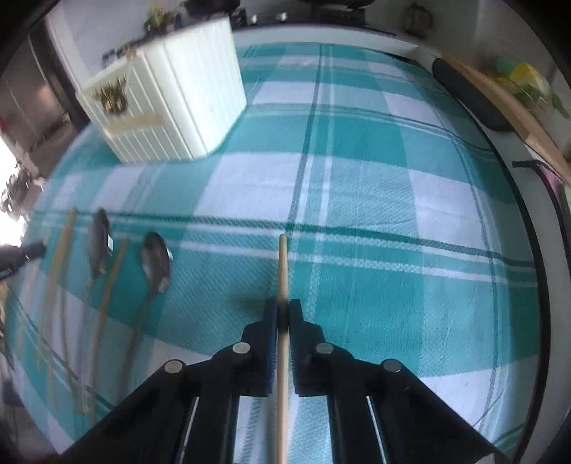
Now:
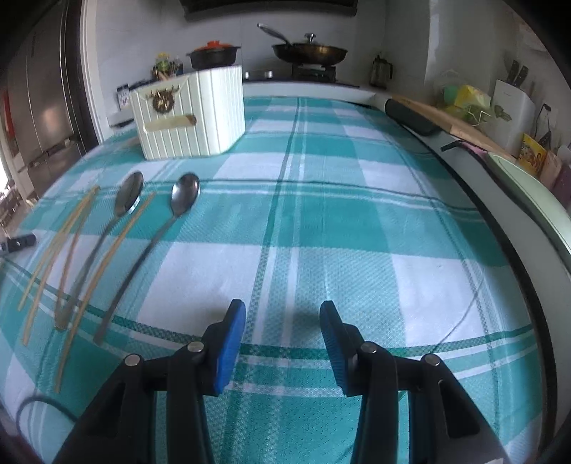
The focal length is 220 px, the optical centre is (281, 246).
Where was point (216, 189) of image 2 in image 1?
[198, 242]
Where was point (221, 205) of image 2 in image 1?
[205, 280]
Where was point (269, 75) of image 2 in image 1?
[283, 17]
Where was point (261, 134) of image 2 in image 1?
[268, 111]
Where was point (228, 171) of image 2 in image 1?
[216, 198]
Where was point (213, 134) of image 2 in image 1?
[189, 130]
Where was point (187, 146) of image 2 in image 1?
[162, 149]
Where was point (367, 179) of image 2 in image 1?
[419, 219]
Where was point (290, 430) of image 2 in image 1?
out of view
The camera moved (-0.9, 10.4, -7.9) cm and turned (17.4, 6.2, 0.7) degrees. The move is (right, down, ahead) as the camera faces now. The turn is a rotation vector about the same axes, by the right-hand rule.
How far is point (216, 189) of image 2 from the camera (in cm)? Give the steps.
In image 1: (198, 242)
Lens distortion: small
Without the rotation = (198, 242) rotated by (-17.4, -6.2, -0.7) degrees = (165, 313)
Shift in y = 313 - 189 = 124 px
Pixels from centre = 313 - 246 = 67 px
Depth = (focal length · move down - pixels from centre · move ahead) / shift = (220 · 10.4 - 67 · (-7.9)) / 124 = (2288 - (-529.3)) / 124 = 2817.3 / 124 = 22.7 cm
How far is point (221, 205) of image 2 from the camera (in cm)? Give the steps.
In image 1: (205, 280)
Lens distortion: small
Without the rotation = (205, 280) rotated by (-17.4, -6.2, -0.7) degrees = (168, 359)
Shift in y = 359 - 205 = 154 px
Pixels from centre = 359 - 246 = 113 px
Depth = (focal length · move down - pixels from centre · move ahead) / shift = (220 · 10.4 - 113 · (-7.9)) / 154 = (2288 - (-892.7)) / 154 = 3180.7 / 154 = 20.7 cm
